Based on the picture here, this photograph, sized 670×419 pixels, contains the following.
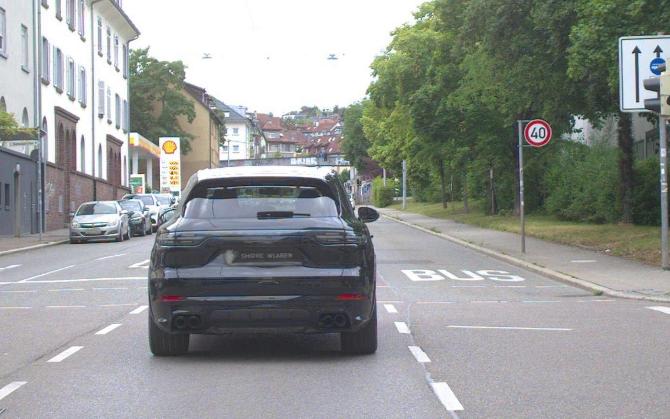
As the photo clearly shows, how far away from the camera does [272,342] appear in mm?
13741

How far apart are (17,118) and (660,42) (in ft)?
95.6

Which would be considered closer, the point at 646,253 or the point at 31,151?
the point at 646,253

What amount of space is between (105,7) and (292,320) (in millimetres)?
66842

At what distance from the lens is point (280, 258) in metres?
13.3

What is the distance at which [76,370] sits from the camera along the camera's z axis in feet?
43.6

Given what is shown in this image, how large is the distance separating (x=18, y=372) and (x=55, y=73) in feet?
170

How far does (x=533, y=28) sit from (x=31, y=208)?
23509mm

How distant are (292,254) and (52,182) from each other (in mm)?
50689

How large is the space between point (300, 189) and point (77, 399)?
2.86m

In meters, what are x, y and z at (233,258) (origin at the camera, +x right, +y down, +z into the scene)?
(-0.80, 0.38, 12.84)

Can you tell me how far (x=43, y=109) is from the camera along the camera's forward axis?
61.6 meters

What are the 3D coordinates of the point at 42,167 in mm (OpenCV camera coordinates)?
(-10813, -1549, 60621)

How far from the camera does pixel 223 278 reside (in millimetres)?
13204

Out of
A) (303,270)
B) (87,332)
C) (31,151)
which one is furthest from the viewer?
(31,151)

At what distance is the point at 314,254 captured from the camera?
520 inches

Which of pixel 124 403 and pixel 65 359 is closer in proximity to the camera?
pixel 124 403

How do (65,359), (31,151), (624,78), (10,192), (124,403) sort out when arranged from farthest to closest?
(31,151) → (10,192) → (624,78) → (65,359) → (124,403)

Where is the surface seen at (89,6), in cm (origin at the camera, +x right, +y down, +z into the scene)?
(-1097, -898, 7326)

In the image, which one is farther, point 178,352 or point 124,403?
point 178,352

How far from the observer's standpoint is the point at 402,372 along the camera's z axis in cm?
1299

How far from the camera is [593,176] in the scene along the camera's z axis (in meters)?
56.4

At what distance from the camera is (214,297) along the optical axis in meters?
13.2
